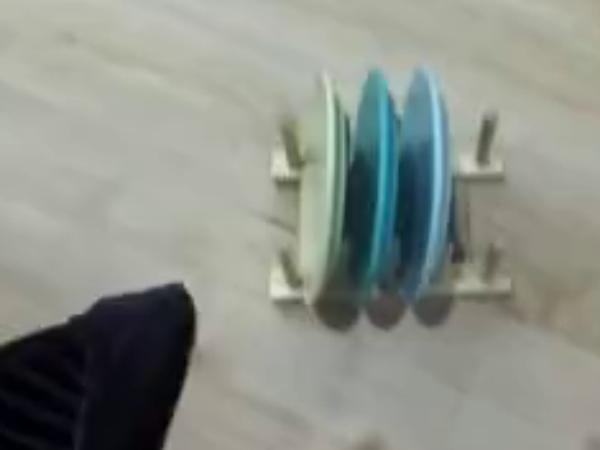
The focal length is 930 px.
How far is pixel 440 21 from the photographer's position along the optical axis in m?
0.56

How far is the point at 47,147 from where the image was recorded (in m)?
0.55

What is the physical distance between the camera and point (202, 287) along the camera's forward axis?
508 millimetres

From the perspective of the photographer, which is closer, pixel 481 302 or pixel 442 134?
pixel 442 134

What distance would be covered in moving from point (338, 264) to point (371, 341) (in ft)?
0.19

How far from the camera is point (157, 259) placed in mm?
516

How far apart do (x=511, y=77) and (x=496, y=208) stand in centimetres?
8.3

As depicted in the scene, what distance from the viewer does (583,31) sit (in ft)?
1.79

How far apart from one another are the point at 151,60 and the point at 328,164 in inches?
7.74

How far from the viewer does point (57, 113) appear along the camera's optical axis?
55.1cm

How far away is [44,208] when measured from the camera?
1.743ft

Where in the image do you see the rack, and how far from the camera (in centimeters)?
[471, 279], 48.0 centimeters

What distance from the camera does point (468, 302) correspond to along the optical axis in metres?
0.49

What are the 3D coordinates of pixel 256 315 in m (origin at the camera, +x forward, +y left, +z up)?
(0.501, 0.022, -0.048)

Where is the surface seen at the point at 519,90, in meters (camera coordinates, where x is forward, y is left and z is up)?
(0.536, -0.128, 0.078)

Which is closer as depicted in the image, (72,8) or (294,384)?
(294,384)

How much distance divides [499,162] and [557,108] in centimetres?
5.7

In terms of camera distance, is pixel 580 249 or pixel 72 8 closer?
pixel 580 249
